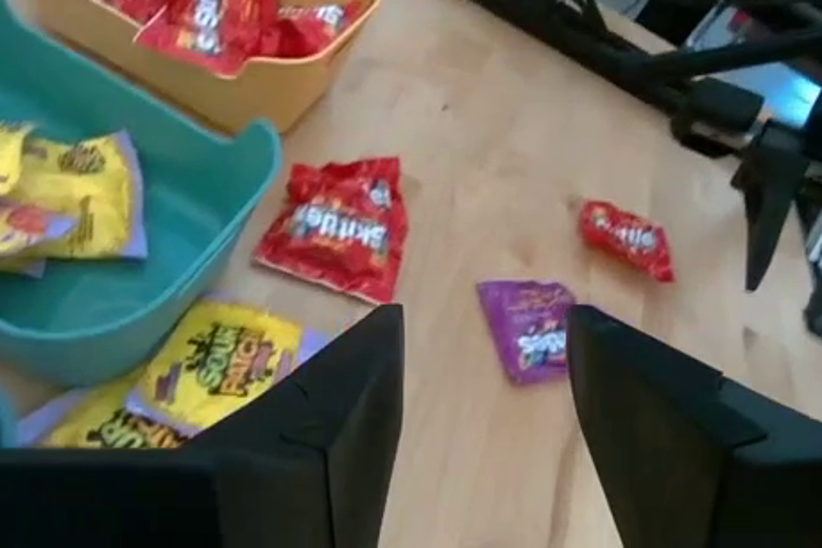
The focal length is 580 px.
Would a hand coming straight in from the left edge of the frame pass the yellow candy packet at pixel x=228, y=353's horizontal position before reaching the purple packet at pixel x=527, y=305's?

yes

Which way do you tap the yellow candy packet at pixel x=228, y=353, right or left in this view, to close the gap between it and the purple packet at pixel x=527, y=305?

right

